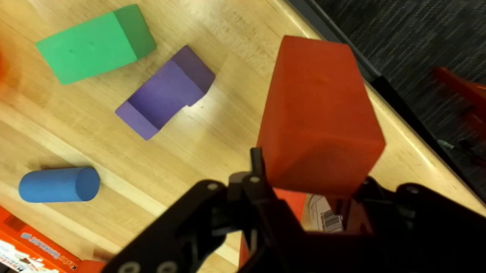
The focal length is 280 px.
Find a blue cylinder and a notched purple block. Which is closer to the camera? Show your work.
Blue cylinder: at (57, 184), depth ≈ 29.5 cm
Notched purple block: at (167, 91), depth ≈ 22.0 cm
Comparison: 22.0 < 29.5
Closer: notched purple block
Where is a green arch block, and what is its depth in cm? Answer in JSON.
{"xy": [89, 49], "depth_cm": 20.6}
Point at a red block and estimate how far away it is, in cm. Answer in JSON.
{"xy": [323, 99], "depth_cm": 10.9}
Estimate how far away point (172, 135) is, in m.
0.28
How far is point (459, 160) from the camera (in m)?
1.43
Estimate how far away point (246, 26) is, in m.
0.22
